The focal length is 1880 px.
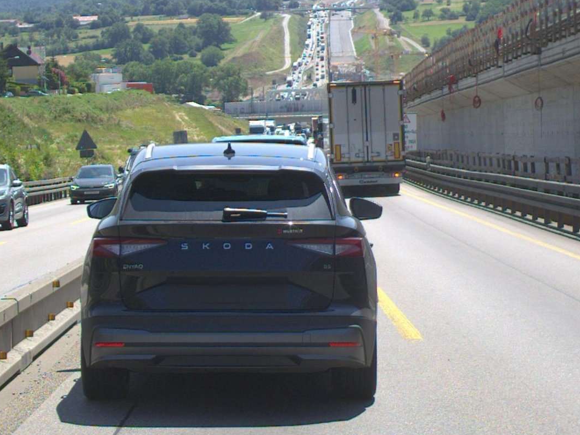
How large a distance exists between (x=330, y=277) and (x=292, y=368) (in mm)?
562

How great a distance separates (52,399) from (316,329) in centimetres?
216

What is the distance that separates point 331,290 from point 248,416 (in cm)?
101

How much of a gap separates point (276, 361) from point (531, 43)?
173 ft

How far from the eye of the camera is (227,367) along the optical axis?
1063 cm

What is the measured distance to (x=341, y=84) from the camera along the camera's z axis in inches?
2542

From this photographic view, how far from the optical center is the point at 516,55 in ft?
222

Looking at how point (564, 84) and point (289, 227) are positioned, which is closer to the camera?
point (289, 227)

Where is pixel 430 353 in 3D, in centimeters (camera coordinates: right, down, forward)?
(109, 105, 1459)

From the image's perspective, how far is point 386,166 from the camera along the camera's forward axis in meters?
64.5

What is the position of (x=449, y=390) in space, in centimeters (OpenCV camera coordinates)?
(104, 112, 1227)

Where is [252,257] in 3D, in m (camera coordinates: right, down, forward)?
(-0.21, 0.22, 10.50)

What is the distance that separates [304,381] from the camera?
10.8 metres

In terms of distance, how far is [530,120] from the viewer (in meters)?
73.0

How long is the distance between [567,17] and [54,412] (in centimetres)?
4460

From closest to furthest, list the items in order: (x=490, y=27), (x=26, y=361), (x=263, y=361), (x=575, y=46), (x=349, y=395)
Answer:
(x=263, y=361), (x=349, y=395), (x=26, y=361), (x=575, y=46), (x=490, y=27)

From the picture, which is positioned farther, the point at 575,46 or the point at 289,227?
the point at 575,46

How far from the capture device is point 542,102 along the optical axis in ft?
227

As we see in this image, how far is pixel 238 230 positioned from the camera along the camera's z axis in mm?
10457

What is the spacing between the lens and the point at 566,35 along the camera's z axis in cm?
5439

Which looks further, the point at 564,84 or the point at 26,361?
the point at 564,84

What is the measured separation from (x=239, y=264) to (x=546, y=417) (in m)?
2.10

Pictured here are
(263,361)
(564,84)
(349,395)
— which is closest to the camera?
(263,361)
